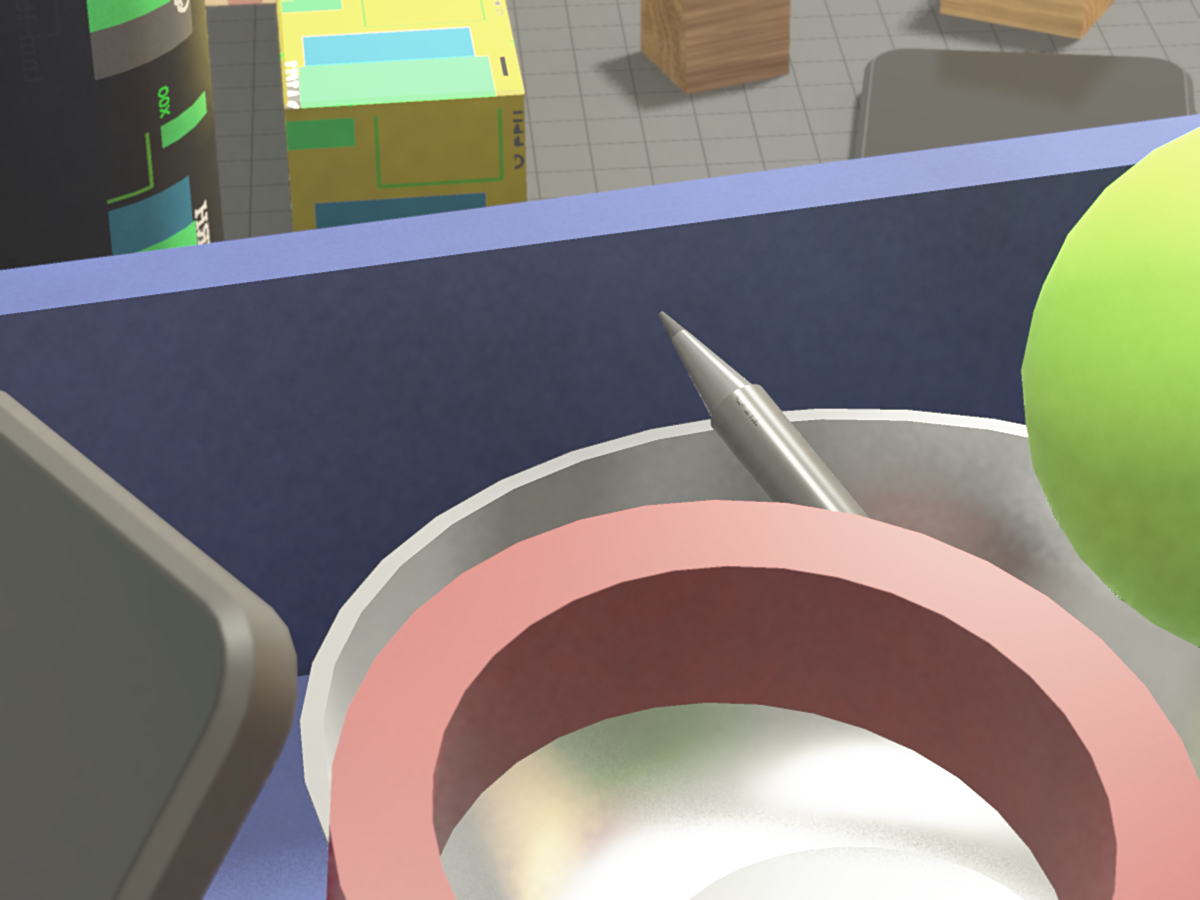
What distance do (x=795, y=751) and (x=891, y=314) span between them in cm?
7.3

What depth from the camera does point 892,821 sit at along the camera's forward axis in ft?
1.615

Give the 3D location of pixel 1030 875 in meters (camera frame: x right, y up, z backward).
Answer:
(0.062, -0.061, -0.482)

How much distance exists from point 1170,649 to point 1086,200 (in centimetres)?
7.8

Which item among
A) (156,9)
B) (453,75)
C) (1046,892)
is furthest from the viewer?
(453,75)

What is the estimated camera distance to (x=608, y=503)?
0.495 meters

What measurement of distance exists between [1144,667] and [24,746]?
0.237 metres

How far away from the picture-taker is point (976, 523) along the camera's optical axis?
501 mm

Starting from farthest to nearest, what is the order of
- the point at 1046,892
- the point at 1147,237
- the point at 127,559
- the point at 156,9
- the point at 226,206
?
the point at 226,206 > the point at 156,9 > the point at 1046,892 > the point at 1147,237 > the point at 127,559

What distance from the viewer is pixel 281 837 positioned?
49.9 centimetres

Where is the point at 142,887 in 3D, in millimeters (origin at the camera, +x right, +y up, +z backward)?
(-38, -36, -276)

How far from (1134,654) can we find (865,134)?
0.709ft

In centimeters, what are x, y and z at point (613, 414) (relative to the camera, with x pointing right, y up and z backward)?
(0.2, 0.6, -52.3)

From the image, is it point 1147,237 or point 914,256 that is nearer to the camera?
point 1147,237

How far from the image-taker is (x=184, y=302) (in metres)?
0.494

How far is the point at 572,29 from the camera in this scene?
74.8 cm

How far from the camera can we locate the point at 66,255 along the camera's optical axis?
0.589 m

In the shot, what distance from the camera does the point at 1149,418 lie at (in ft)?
1.350

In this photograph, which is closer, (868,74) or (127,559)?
(127,559)

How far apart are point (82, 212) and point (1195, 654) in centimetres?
21.6

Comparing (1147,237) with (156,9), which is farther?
(156,9)

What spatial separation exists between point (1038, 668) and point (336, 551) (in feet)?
0.533

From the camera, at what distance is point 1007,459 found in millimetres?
497
